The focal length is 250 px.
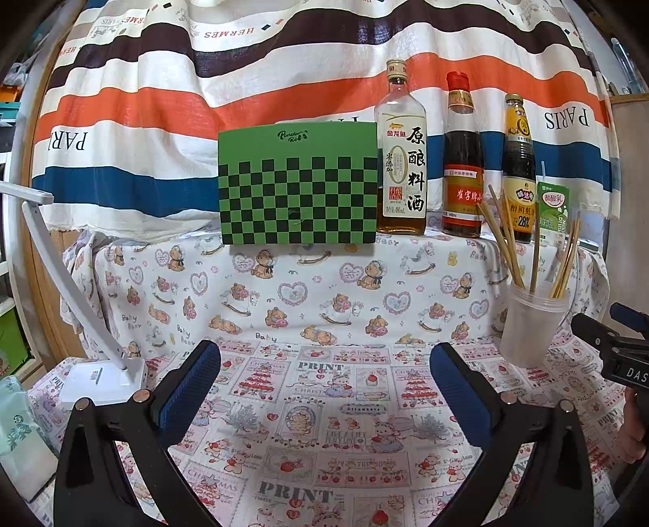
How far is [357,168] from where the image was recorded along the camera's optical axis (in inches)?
9.43

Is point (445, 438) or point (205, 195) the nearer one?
point (445, 438)

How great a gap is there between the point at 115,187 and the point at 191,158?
0.131 m

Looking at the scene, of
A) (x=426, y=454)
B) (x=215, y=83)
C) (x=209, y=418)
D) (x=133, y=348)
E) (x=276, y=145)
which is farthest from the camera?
(x=133, y=348)

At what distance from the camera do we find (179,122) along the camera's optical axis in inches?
10.35

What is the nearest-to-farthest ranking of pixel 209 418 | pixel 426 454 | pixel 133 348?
pixel 426 454 → pixel 209 418 → pixel 133 348

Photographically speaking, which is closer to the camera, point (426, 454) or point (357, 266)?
point (426, 454)

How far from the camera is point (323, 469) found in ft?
0.487

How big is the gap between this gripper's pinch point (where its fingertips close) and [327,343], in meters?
0.210

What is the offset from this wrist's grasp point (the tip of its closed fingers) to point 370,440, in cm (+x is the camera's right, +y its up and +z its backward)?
(4.1, -11.1, -4.6)

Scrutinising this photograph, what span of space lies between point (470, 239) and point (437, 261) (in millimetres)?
60

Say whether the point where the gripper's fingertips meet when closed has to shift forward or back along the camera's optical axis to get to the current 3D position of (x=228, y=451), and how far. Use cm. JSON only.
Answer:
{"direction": "forward", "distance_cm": 2.7}

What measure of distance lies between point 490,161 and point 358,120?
0.730 ft

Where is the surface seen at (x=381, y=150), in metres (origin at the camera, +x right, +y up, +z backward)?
(0.077, 0.156, -0.291)

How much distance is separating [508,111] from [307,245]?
385mm

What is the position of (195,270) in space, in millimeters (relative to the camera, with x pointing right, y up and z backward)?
(-172, 0, -306)

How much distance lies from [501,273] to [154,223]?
511mm

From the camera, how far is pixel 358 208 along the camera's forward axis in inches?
10.01

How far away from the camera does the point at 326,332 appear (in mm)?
327

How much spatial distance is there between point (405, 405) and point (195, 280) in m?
0.299

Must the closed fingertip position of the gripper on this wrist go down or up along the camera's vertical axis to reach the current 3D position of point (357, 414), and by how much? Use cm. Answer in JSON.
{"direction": "down", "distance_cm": 10.2}

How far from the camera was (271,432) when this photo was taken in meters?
0.185

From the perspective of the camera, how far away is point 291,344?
1.083 feet

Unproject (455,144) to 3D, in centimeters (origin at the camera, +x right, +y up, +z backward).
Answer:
(18.6, 17.7, -28.1)

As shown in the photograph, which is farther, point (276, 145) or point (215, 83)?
point (215, 83)

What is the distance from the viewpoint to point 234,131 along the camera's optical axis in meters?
0.229

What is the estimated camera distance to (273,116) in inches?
12.17
